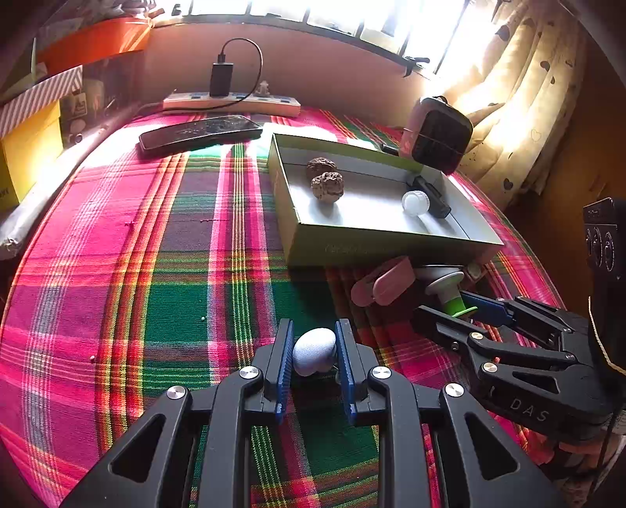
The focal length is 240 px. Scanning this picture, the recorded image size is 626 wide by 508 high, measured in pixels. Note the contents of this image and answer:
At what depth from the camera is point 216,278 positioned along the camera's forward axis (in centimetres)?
13.8

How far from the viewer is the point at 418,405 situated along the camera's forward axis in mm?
64

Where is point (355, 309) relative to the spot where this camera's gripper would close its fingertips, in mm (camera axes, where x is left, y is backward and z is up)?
(-27, -21, 7)

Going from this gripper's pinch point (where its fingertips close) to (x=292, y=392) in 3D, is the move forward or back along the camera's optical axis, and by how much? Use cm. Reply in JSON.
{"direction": "back", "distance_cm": 2.2}

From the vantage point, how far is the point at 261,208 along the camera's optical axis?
0.189 meters

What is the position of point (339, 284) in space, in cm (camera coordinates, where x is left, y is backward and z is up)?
(-1.8, -16.0, -1.3)

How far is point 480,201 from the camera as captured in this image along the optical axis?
401mm

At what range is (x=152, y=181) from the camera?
0.591 ft

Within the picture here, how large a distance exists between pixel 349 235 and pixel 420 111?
307 millimetres

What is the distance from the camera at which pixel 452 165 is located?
0.344m

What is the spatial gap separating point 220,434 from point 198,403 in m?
0.021

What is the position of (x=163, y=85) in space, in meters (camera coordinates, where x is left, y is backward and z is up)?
(0.352, -0.364, 0.423)

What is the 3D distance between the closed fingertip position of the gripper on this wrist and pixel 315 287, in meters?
0.032

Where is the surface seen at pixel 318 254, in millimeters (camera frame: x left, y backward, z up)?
(-3, -152, 7)

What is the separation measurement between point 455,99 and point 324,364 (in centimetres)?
75.0

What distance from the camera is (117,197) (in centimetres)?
15.6

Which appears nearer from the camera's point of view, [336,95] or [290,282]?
[290,282]

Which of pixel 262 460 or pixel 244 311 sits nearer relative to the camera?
pixel 262 460

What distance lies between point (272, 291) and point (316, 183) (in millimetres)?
105

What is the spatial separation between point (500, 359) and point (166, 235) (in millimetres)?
217

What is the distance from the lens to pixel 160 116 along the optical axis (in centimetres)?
29.0

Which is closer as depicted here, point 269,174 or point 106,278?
point 106,278

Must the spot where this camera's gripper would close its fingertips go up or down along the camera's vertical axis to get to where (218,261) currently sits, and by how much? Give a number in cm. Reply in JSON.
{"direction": "up", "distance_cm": 3.7}

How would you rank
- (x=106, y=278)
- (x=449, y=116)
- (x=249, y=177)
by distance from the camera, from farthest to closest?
1. (x=449, y=116)
2. (x=249, y=177)
3. (x=106, y=278)

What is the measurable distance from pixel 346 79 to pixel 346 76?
0.034 feet

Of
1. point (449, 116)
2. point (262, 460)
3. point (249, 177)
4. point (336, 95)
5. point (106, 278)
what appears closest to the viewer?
point (262, 460)

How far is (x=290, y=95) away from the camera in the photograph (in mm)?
482
